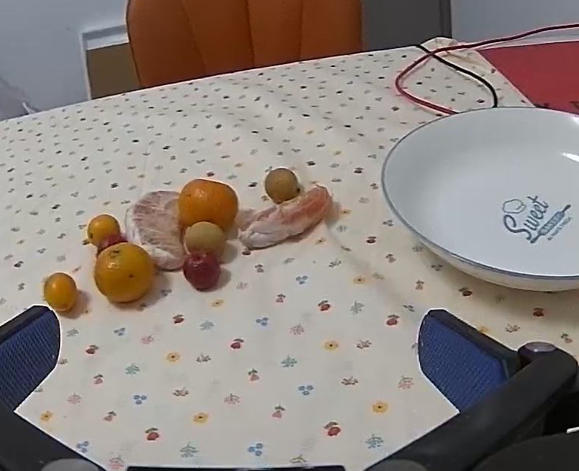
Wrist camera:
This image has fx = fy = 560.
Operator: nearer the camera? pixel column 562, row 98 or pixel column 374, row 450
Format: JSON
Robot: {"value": "pixel column 374, row 450"}
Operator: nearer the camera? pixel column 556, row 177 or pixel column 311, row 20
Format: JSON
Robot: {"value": "pixel column 556, row 177"}
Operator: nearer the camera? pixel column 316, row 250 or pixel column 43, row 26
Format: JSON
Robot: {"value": "pixel column 316, row 250"}
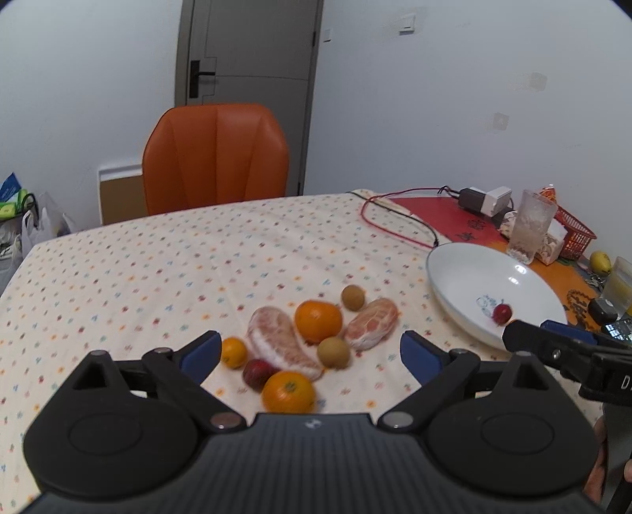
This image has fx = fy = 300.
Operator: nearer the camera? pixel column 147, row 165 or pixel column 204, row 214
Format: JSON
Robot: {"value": "pixel column 204, row 214"}
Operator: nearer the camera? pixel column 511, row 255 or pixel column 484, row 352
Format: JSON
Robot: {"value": "pixel column 484, row 352"}
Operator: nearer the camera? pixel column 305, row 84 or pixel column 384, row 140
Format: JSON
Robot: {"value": "pixel column 384, row 140"}
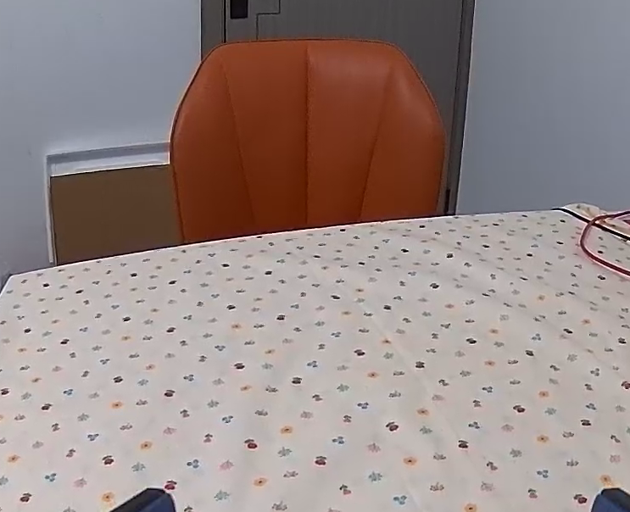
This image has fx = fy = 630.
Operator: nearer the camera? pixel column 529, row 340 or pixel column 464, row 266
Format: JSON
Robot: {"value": "pixel column 529, row 340"}
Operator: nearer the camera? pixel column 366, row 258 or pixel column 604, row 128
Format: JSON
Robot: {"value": "pixel column 366, row 258"}
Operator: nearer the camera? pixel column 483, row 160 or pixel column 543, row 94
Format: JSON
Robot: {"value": "pixel column 543, row 94"}
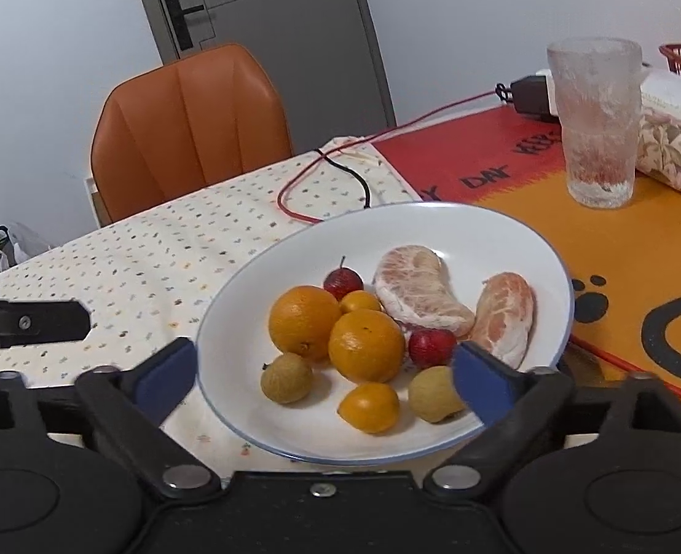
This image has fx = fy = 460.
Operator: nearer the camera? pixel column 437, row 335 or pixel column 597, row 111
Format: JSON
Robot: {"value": "pixel column 437, row 335"}
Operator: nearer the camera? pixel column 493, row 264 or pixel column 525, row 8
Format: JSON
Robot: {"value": "pixel column 493, row 264"}
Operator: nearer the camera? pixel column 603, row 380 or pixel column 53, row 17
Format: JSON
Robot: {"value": "pixel column 603, row 380"}
